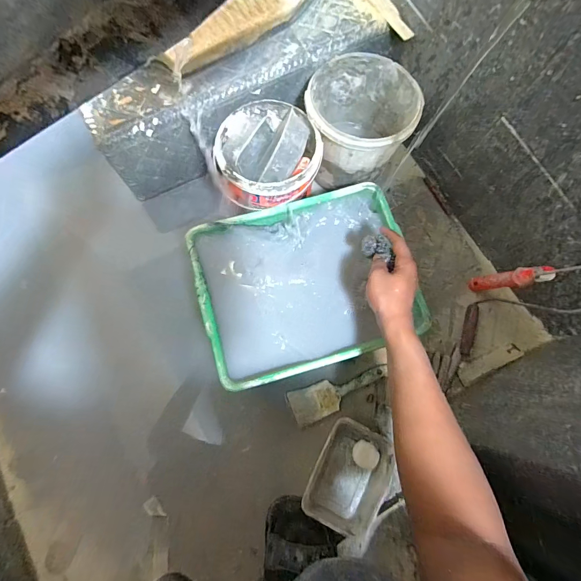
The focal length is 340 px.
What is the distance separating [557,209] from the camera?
1.847ft

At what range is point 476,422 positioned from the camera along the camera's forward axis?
515mm

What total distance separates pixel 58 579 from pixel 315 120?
0.92 meters

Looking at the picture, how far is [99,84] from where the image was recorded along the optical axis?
32.9 centimetres

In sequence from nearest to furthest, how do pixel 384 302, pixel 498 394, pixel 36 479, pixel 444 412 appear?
pixel 444 412
pixel 384 302
pixel 498 394
pixel 36 479

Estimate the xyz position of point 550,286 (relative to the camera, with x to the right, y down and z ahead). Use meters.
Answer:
(0.489, -0.008, 0.641)

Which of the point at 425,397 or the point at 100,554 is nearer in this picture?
the point at 425,397

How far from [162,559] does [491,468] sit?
57.0 centimetres

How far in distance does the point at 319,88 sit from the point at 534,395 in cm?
65.5

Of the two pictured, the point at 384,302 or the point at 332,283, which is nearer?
the point at 384,302

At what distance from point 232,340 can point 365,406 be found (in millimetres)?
296

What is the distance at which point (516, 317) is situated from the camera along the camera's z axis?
0.72 meters

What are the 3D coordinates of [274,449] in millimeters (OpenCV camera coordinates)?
(-30, 306, 653)

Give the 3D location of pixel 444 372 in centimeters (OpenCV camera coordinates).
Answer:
(30.8, 16.5, 68.3)

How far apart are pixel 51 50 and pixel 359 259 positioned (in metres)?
0.51

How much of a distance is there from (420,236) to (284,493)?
1.939 feet

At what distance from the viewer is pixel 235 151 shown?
61.8 centimetres

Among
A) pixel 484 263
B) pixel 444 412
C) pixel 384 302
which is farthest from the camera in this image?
pixel 484 263

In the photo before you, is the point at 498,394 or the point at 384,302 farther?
the point at 498,394

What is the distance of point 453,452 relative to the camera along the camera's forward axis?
37.1 cm

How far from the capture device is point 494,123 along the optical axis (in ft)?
1.93

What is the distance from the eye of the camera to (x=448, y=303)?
721 mm

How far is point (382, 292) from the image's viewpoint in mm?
475
